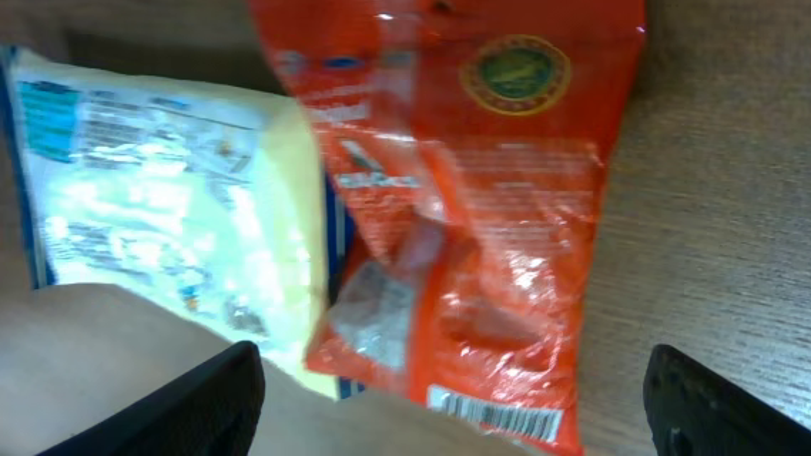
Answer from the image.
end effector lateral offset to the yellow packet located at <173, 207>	Left 0.121 meters
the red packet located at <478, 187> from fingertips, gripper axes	Right 0.007 meters / up 0.022 meters / forward 0.043 meters
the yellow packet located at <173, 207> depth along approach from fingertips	0.106 meters
